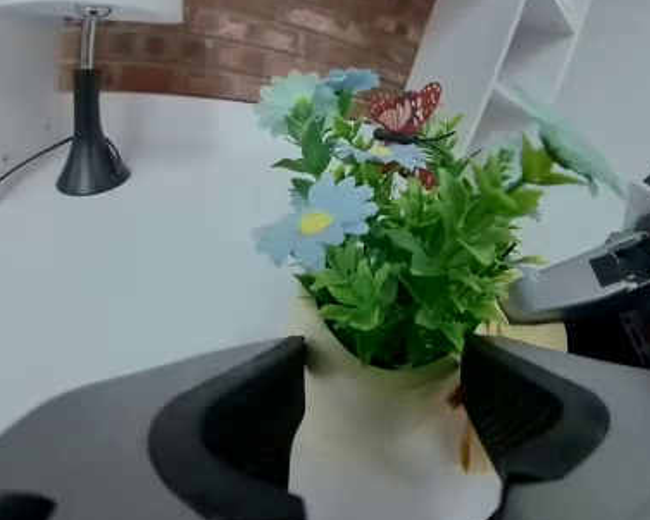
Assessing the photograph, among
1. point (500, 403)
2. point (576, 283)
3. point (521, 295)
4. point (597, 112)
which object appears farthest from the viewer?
point (597, 112)

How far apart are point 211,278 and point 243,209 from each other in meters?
0.118

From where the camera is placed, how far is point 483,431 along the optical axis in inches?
3.87

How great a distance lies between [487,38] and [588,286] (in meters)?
0.485

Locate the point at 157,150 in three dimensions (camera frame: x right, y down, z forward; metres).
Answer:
(-0.284, -0.167, 0.388)

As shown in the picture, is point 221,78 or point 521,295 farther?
point 221,78

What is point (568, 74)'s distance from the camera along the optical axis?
38.7 cm

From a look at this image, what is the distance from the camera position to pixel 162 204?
0.958 ft

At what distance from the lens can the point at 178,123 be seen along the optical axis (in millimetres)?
412

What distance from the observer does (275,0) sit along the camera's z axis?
0.369 metres

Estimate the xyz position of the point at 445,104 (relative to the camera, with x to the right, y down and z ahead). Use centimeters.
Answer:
(23.4, -31.3, 42.3)

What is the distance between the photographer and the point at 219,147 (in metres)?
0.454

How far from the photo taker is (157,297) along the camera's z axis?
8.00 inches

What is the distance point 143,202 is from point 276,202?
0.164 meters

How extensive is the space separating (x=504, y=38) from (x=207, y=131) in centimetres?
56.6

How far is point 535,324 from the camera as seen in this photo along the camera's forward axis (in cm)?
12.9

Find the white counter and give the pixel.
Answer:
(59,291)

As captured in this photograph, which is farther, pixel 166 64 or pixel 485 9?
pixel 166 64
